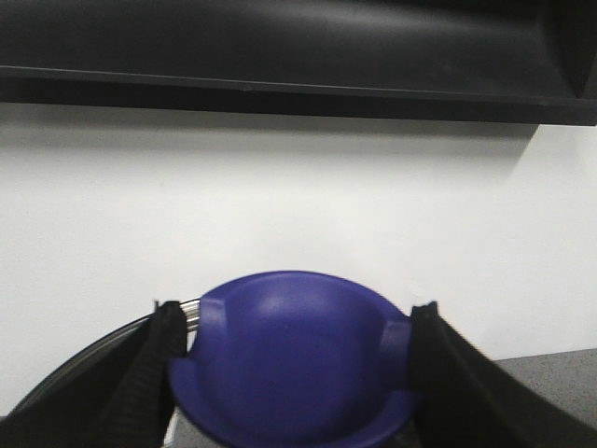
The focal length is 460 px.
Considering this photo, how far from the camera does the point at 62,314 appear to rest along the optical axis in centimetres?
40.8

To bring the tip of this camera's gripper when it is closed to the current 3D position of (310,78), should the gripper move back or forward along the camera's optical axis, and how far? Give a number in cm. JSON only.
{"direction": "forward", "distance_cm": 22.0}

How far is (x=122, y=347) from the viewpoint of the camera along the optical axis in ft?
0.28

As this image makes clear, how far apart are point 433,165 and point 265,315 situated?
0.36 meters

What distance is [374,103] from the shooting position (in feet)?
1.11

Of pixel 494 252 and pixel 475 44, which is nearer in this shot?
pixel 475 44

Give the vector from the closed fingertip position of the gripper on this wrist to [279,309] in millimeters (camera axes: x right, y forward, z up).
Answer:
(-5, 7, 5)

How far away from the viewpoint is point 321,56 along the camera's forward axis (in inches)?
13.50

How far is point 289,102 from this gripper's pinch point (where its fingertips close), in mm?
232

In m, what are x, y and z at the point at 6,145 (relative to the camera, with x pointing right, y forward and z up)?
(-0.220, 0.349, 0.045)

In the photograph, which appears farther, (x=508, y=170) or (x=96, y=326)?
(x=508, y=170)

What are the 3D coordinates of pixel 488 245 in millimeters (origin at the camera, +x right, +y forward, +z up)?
(204, 497, -43)

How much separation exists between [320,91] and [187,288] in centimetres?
22.3

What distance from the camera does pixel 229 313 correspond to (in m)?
0.12

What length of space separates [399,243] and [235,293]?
369 millimetres

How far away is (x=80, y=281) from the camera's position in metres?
0.40

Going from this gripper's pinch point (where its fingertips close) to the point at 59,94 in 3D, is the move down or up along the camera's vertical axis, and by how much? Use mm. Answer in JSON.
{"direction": "up", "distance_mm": 102}

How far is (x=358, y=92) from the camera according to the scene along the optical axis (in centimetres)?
33.1

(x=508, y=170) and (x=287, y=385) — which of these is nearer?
(x=287, y=385)

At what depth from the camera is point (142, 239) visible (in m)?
0.40

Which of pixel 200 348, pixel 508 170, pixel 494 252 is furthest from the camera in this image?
pixel 494 252

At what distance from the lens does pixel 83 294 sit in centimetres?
40.5

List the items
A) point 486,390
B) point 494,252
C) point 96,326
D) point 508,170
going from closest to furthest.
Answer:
point 486,390, point 96,326, point 508,170, point 494,252

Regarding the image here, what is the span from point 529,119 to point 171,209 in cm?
31.1

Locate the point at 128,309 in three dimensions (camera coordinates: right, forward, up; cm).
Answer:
(-15.6, 42.2, -9.5)

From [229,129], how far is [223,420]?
12.53 inches
